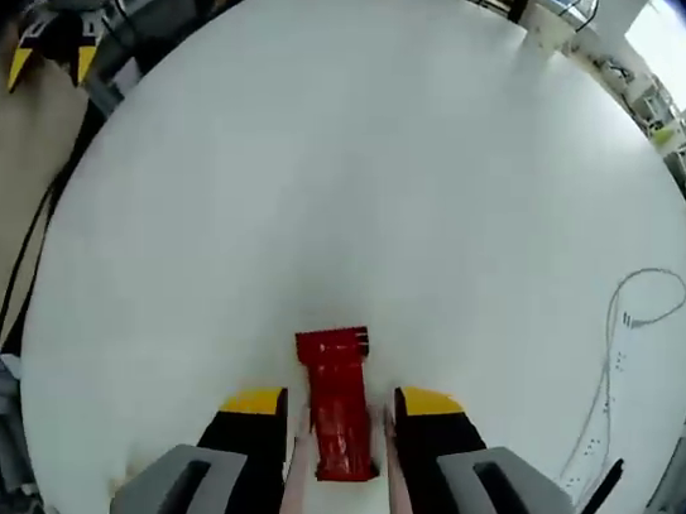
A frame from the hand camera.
1. Please report the distance between the lens and the white table located at (350, 154).
16.9 centimetres
2. What's the depth to the surface at (556, 139)?
18.8 centimetres
3. If I drew a straight line from the surface at (260, 107) to the white table located at (350, 154), how long would it be?
8.6 centimetres
4. Camera-to-surface at (394, 243) range?
15.5 centimetres
5. Find the distance between the surface at (196, 101) and the camera.
18.4 centimetres
